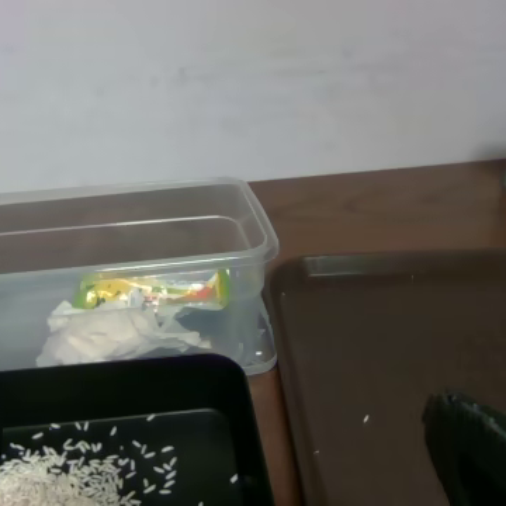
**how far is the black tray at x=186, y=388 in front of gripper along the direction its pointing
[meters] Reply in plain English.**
Projected onto the approach axis, the distance from the fingertips to the black tray at x=186, y=388 comes to 0.155 m.

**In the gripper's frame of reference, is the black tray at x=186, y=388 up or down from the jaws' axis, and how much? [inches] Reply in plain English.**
The gripper's vertical error to the black tray at x=186, y=388, expressed in its own frame, is 5.3 in down.

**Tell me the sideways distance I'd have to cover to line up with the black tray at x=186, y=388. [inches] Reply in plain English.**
Seen from the wrist camera, the black tray at x=186, y=388 is offset from the fingertips by 0.6 in to the left.

